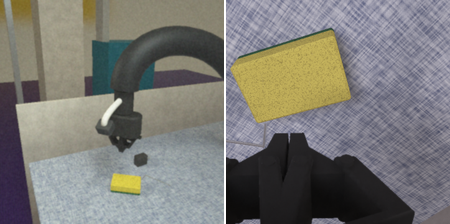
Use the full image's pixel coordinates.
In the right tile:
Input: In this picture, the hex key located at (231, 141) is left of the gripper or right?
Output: Going by the photo, left.
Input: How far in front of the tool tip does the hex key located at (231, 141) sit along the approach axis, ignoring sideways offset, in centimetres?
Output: The hex key located at (231, 141) is 13.3 centimetres ahead.
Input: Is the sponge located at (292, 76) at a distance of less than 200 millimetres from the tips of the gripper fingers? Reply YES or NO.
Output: YES.
